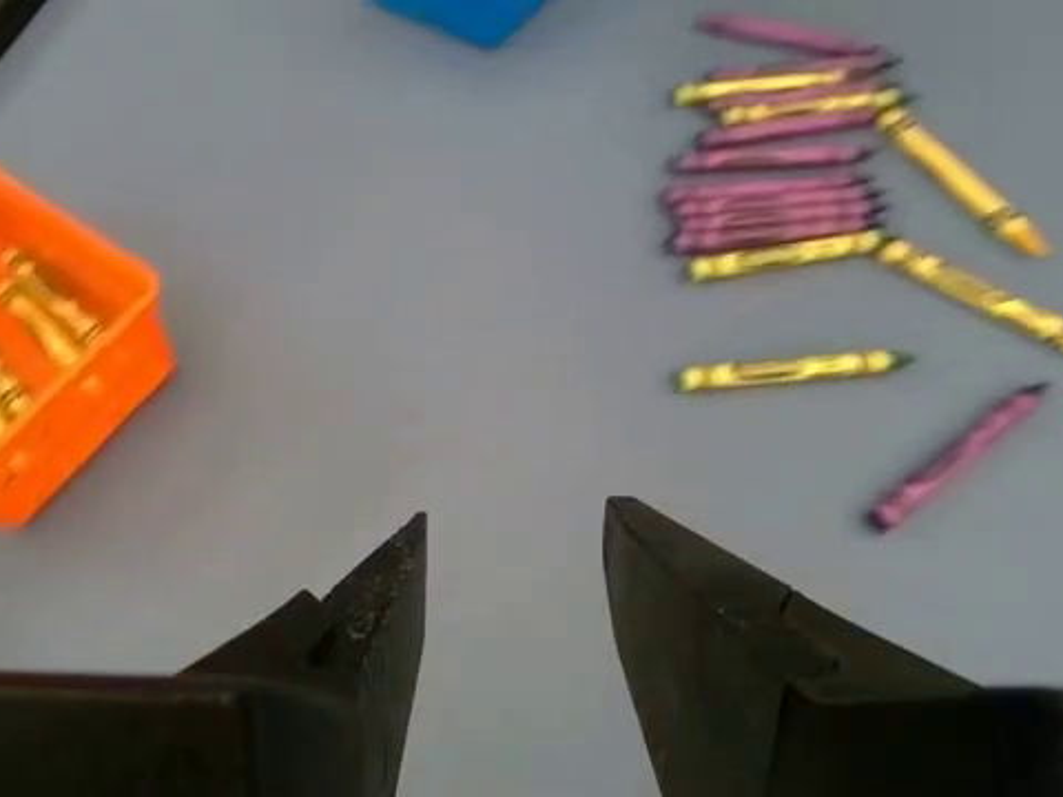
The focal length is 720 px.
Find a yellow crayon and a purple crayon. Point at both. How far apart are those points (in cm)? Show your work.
Yellow crayon: at (964, 184), depth ≈ 30.6 cm
Purple crayon: at (964, 452), depth ≈ 25.7 cm
Difference across the image ≈ 11.9 cm
Depth difference = 30.6 − 25.7 = 4.9 cm
Total distance = √(difference across the image² + depth difference²) = √(11.9² + 4.9²) = 12.9 cm
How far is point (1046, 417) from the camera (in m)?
0.265
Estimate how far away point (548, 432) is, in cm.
27.7
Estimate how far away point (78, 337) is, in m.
0.303
